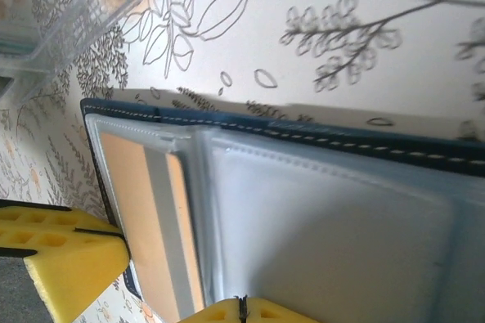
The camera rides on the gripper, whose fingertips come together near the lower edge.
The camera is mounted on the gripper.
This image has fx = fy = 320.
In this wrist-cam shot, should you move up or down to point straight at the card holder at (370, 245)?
Up, as the camera sees it.
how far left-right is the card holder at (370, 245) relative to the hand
My estimate is 0.025m to the right.
